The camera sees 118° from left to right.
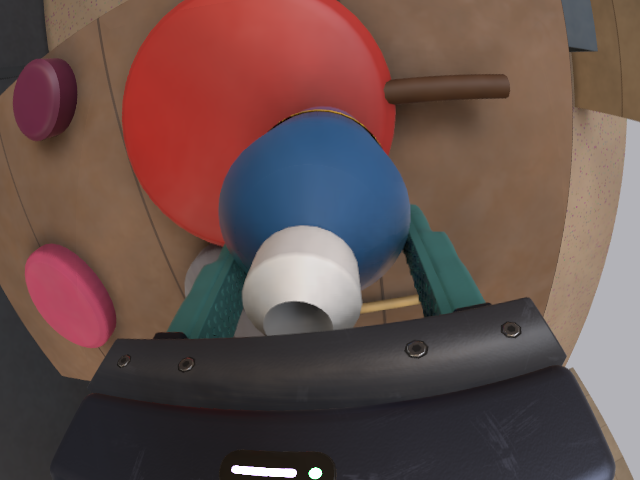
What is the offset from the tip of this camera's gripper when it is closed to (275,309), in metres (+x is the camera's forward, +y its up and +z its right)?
(-0.076, -0.020, -0.014)

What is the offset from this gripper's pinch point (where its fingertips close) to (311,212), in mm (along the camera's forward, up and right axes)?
(-65, 5, -5)

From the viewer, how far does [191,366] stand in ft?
0.204

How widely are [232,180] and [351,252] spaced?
53 millimetres

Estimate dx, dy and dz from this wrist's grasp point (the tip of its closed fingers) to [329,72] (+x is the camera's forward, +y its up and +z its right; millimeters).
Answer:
(63, 126, 5)

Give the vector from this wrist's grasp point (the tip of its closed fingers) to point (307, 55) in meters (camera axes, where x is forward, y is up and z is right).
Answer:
(0.057, 0.139, -0.012)

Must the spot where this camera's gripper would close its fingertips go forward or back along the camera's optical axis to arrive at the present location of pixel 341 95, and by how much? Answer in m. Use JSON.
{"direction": "forward", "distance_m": 0.071}

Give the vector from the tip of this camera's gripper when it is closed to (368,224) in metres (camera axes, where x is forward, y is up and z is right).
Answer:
(-0.058, 0.002, 0.013)

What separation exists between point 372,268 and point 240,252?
1.83 inches

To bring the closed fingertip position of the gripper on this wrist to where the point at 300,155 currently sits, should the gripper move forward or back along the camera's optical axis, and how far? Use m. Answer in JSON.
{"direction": "back", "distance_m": 0.057}

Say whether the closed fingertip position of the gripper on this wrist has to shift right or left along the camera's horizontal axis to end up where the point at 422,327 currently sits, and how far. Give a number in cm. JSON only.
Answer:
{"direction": "right", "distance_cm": 1.9}

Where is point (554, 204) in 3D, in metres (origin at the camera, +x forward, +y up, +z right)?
(0.298, 0.043, 0.281)

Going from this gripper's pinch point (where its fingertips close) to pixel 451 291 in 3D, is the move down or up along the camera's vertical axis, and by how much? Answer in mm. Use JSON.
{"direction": "down", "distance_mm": 18}

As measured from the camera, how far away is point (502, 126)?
0.265 meters

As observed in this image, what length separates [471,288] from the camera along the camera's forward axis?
0.084 m

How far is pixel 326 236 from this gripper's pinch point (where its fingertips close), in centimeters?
7.4

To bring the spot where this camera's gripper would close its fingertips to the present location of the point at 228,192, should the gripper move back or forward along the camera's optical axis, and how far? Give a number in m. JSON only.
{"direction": "back", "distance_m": 0.044}

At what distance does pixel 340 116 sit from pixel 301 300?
0.115 meters

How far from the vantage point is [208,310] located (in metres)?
0.101

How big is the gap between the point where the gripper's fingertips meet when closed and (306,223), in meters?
0.067
